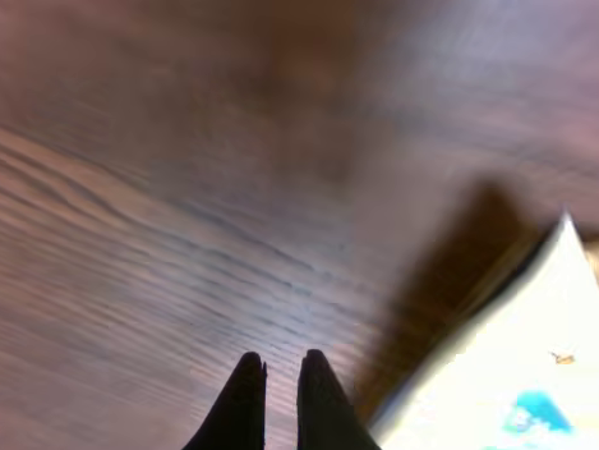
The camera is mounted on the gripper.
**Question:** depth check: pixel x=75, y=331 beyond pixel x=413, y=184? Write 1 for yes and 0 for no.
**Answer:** 1

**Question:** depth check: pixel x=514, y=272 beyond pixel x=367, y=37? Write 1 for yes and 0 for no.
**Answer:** 1

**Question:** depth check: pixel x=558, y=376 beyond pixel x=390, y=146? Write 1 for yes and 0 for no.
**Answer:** 1

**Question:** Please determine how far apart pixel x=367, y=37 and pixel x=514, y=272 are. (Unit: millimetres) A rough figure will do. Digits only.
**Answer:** 82

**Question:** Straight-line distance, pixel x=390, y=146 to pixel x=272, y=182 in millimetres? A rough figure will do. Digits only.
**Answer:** 35

